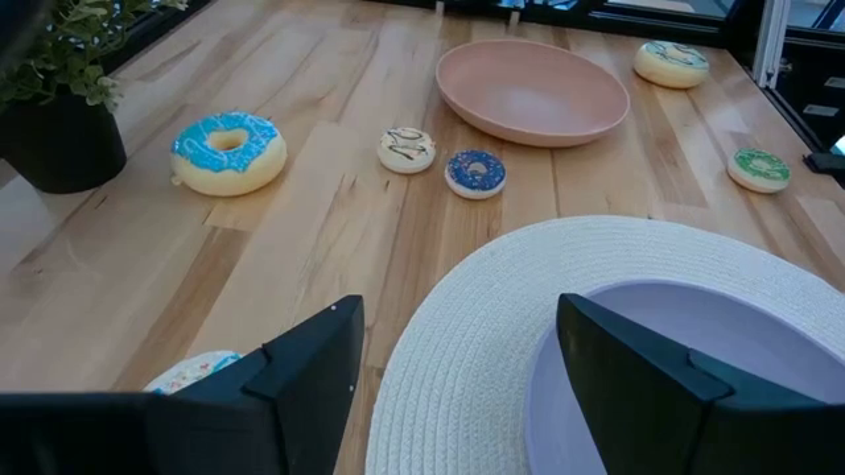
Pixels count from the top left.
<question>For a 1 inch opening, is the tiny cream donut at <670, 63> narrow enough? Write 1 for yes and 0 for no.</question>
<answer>0</answer>
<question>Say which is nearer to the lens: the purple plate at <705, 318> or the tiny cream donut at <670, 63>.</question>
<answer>The purple plate.</answer>
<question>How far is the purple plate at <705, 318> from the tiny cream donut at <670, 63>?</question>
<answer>13.9 inches.</answer>
